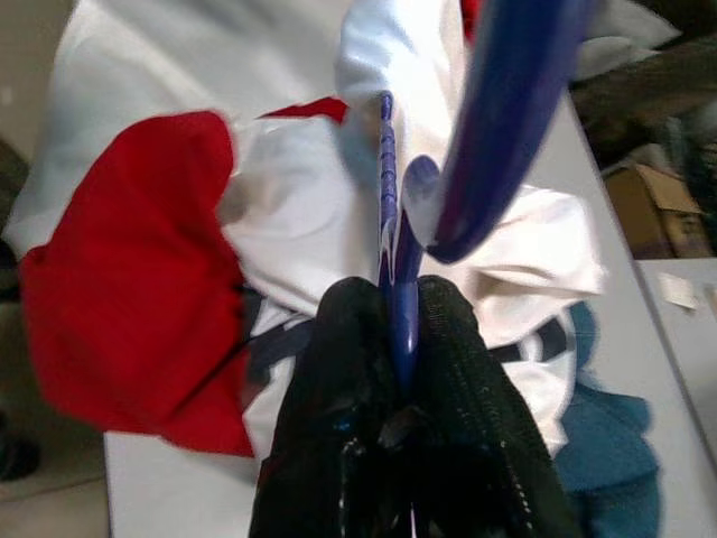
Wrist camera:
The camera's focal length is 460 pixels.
Between pixel (x=217, y=368) and pixel (x=259, y=240), what's the distance?
A. 0.033 meters
B. 0.150 meters
C. 0.071 meters
C.
From the camera, how far is pixel (x=662, y=377)?
A. 0.594 meters
B. 0.372 meters
A.
Pixel (x=127, y=129) and pixel (x=232, y=37): which is further from the camera?
A. pixel (x=127, y=129)
B. pixel (x=232, y=37)
B.
How far away from the viewer does pixel (x=259, y=240) sit?
A. 0.237 meters
B. 0.357 meters
A.
please estimate depth for pixel (x=298, y=337)
A. 0.452 meters
B. 0.243 meters
B.
Say whether pixel (x=217, y=368) is located less than 0.6 meters from the camera that shot this.
A. No
B. Yes
B.
Pixel (x=127, y=129) from pixel (x=232, y=37), distance?
A. 0.461 meters
B. 0.221 meters
B.
